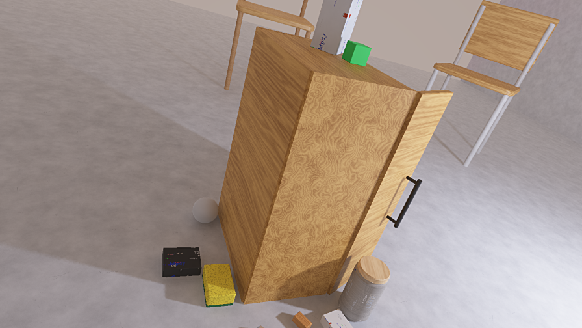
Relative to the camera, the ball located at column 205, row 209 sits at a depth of 36.0 inches.
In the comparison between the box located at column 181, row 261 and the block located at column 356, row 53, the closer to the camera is the block.
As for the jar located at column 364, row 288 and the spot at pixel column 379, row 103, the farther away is the jar located at column 364, row 288.
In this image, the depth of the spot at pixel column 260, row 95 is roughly 28.5 inches.
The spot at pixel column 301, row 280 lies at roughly 30.8 inches from the camera.
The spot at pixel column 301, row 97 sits 21.5 inches from the camera.
